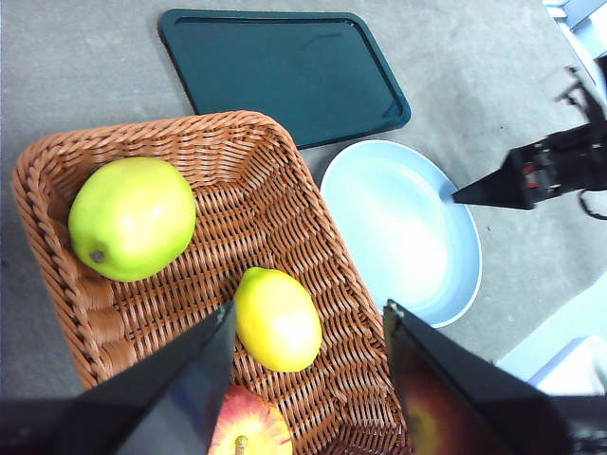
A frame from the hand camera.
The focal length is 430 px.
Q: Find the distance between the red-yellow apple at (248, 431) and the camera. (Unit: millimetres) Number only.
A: 240
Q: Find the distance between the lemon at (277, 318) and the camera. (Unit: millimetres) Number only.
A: 289
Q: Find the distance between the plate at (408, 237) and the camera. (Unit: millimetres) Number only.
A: 468
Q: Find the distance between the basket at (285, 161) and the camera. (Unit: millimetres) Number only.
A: 355
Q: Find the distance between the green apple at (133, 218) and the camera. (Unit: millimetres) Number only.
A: 254
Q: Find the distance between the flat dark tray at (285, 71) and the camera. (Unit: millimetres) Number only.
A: 467
